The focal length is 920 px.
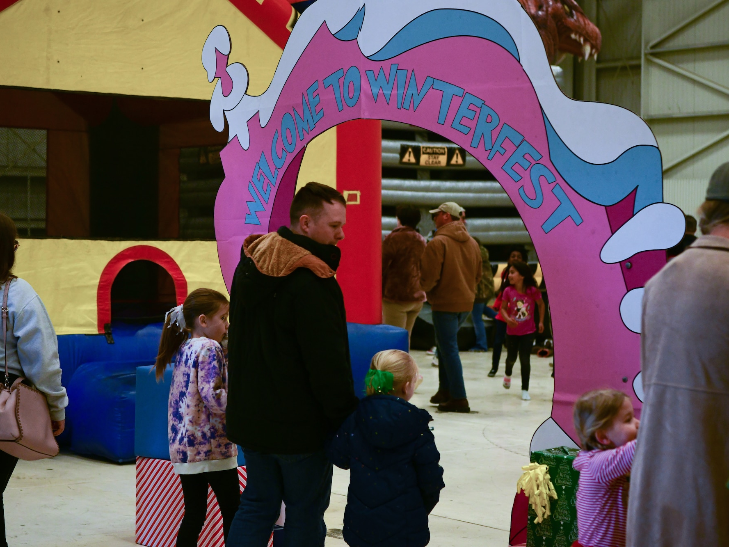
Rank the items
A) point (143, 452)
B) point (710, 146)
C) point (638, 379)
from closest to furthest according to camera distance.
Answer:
point (638, 379), point (143, 452), point (710, 146)

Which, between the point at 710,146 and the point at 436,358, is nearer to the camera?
the point at 436,358

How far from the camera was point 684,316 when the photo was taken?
241cm

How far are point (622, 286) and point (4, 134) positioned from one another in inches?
209

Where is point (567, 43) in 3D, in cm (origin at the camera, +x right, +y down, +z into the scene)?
(199, -225, 903)

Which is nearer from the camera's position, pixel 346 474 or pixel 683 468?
pixel 683 468

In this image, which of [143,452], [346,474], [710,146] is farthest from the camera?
[710,146]

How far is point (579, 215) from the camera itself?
3.63 metres

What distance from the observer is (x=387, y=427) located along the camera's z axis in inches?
122

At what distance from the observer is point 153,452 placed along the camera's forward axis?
4.79 m

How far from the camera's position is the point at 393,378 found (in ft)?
10.6

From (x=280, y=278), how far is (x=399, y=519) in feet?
3.01

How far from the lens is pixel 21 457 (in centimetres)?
375

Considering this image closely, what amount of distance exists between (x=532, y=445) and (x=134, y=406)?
348 centimetres

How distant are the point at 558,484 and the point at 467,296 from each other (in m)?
4.63

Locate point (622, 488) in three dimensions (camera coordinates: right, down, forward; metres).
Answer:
(0.83, 0.69, 2.96)

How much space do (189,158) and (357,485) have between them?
16.8ft

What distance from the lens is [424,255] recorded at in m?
8.17

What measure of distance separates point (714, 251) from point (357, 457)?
1.38m

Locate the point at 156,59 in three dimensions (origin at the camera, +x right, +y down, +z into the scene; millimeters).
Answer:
(-1685, -1732, 7469)

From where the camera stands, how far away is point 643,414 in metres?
2.55

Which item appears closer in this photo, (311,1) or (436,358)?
(311,1)

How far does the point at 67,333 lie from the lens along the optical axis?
285 inches
